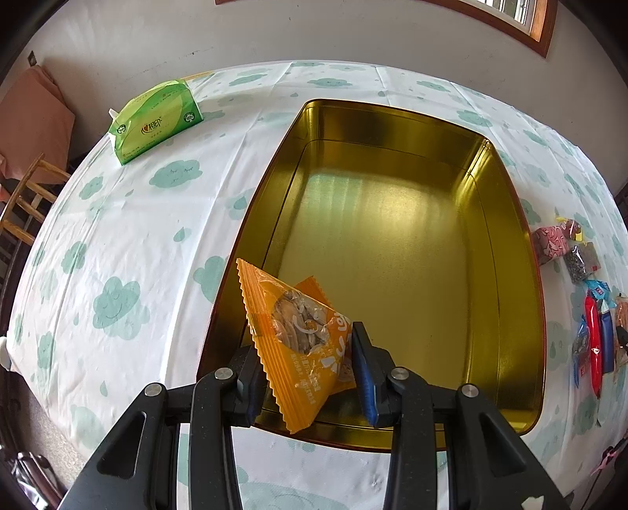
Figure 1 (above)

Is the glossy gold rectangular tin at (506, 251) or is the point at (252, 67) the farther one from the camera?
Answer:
the point at (252, 67)
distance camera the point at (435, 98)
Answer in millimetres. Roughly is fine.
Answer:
284mm
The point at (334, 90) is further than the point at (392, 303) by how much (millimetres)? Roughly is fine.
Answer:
136mm
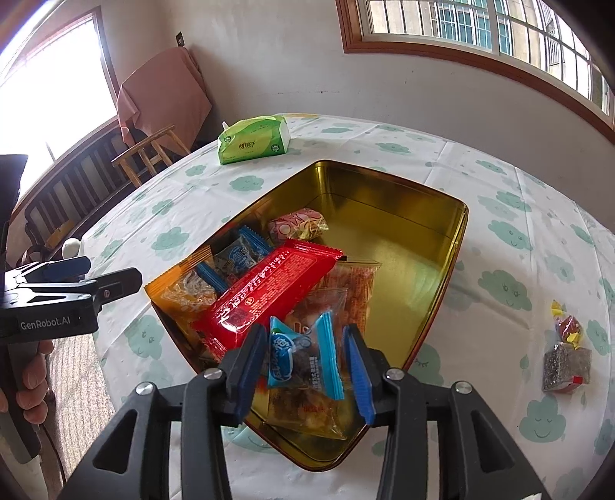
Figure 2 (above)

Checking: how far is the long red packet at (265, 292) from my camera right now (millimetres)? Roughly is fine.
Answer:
156mm
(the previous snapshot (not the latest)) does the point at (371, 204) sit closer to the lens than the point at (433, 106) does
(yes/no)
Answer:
yes
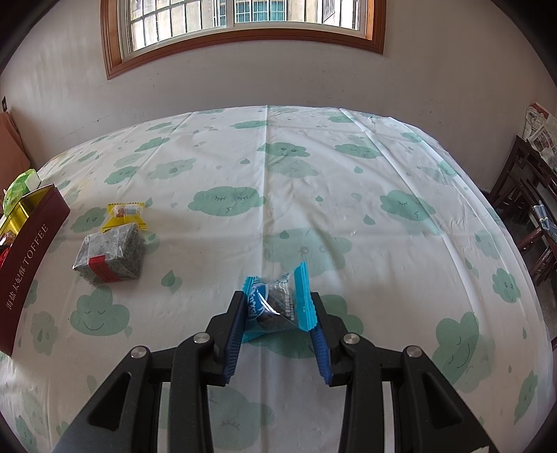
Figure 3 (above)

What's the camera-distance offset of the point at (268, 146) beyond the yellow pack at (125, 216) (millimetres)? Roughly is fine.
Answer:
120mm
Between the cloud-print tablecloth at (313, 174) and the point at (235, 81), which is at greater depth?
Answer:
the point at (235, 81)
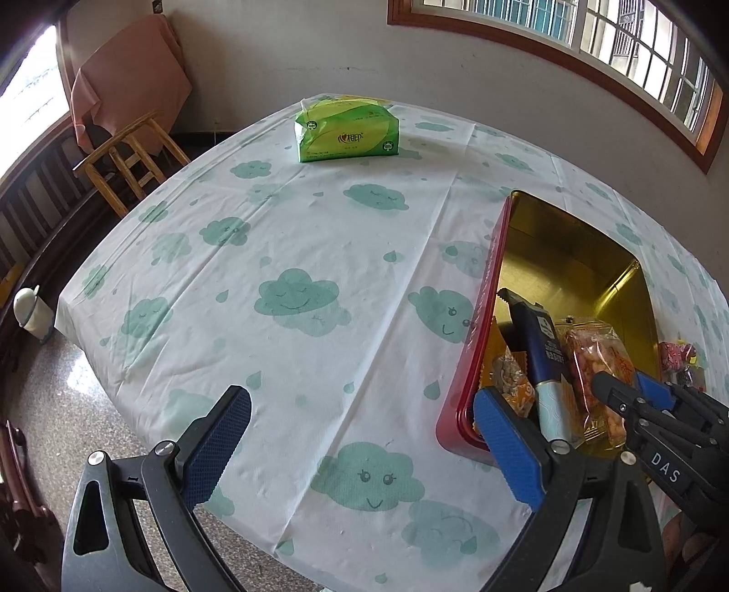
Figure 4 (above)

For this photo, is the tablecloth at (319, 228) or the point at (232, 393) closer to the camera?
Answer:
the point at (232, 393)
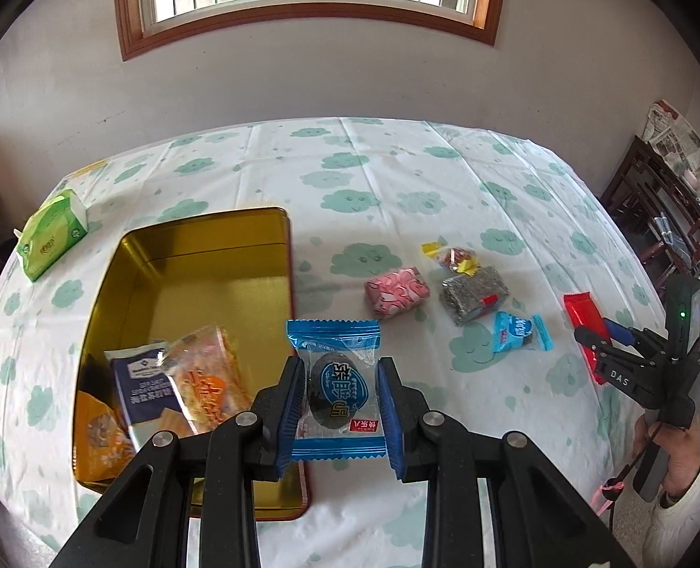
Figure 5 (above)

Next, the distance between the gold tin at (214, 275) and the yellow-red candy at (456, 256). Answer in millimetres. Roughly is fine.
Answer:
231mm
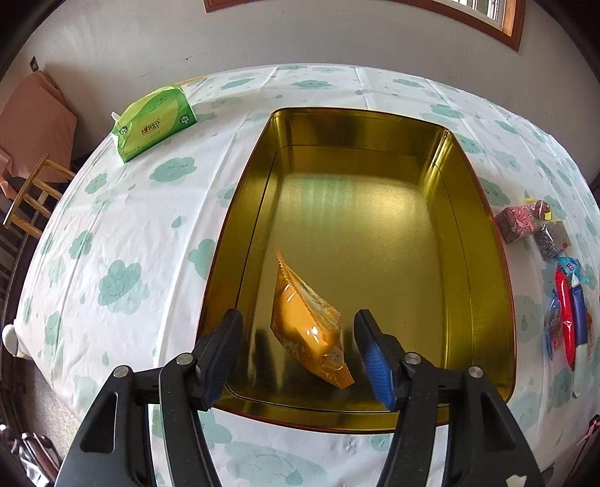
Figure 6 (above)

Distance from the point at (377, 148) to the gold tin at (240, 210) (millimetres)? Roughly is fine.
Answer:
159mm
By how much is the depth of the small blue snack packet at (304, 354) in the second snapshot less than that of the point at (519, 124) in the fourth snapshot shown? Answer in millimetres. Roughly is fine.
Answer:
720mm
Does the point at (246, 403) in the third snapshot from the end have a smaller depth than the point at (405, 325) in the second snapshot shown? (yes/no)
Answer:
yes
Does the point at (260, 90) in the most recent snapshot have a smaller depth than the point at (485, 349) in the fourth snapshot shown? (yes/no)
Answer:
no
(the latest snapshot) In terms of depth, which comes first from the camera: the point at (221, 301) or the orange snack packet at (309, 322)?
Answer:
the orange snack packet at (309, 322)
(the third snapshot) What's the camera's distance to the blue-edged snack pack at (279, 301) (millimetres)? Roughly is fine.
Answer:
105mm
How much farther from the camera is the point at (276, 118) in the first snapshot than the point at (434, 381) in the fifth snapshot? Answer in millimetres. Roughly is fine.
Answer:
42mm
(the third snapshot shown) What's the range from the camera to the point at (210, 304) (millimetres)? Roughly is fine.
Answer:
129mm
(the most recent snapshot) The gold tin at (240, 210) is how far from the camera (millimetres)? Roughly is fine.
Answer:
146mm
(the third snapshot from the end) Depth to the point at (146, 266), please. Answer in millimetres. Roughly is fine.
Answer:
239mm
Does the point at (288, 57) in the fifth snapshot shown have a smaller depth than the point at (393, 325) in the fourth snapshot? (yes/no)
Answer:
no
